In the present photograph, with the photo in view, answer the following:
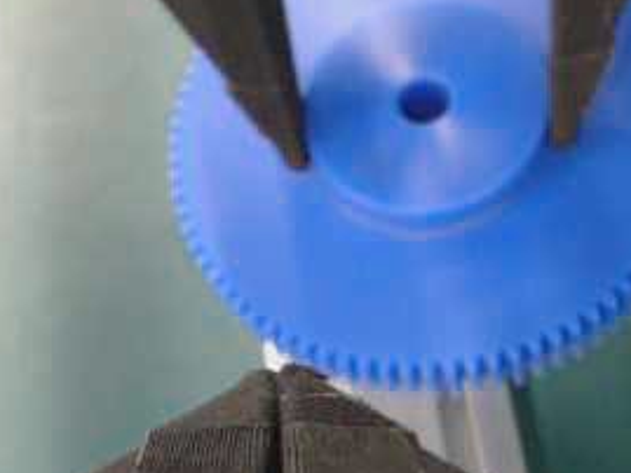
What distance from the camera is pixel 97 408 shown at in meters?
0.405

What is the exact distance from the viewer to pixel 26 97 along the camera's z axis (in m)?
0.466

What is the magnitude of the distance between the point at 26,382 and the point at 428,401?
0.111m

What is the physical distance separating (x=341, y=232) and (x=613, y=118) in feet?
0.176

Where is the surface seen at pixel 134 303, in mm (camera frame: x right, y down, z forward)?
(-50, 19, 423)

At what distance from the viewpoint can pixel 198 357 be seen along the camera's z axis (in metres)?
0.413

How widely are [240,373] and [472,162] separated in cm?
15.0

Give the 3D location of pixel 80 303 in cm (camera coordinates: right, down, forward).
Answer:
(-6.5, 1.9, 42.4)

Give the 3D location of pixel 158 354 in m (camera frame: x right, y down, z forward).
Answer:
(-0.043, 0.032, 0.414)

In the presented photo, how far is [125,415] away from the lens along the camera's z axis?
0.403 m

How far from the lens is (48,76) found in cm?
47.0

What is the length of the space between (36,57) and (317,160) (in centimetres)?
21.2

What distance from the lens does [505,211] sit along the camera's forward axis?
27.7cm

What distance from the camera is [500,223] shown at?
0.276 metres

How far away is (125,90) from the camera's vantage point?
0.466 meters

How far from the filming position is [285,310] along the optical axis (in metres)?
0.280

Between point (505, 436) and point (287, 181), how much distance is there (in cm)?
11.1

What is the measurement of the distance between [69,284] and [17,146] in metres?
0.053
